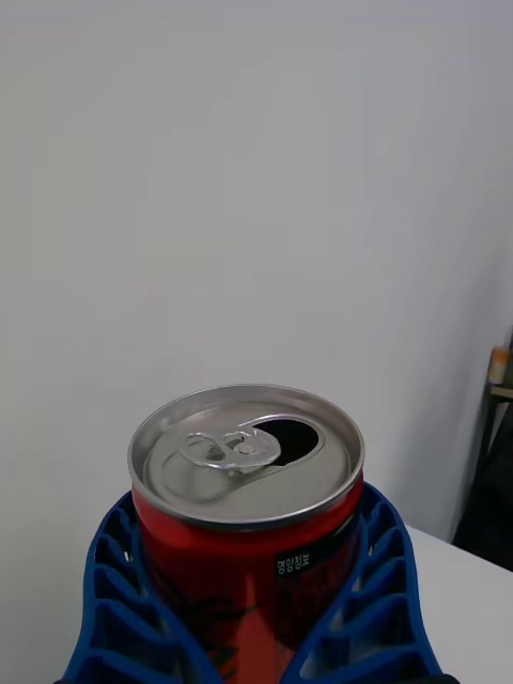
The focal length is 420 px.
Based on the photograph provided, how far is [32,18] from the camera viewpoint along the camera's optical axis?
0.162 meters

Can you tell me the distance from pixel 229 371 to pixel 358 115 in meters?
0.264

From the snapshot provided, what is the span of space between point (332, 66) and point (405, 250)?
268mm

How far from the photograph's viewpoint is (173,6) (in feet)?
0.687

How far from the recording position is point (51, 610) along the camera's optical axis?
0.223m

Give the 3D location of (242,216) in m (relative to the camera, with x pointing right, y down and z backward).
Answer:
(-0.009, -0.086, -0.282)

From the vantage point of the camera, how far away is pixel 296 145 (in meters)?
0.314

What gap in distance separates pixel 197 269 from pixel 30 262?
10.1cm

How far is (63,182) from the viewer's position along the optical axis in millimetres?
184

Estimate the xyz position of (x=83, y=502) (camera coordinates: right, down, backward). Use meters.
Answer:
(-0.093, 0.086, -0.226)

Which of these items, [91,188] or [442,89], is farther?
[442,89]

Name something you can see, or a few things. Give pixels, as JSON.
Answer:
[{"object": "can", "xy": [245, 502]}]

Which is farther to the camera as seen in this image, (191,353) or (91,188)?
(191,353)

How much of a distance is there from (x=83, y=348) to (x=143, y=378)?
0.044 m

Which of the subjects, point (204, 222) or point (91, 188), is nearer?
point (91, 188)

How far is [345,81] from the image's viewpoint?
349 millimetres

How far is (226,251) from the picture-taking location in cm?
27.7

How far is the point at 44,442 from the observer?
0.202 m
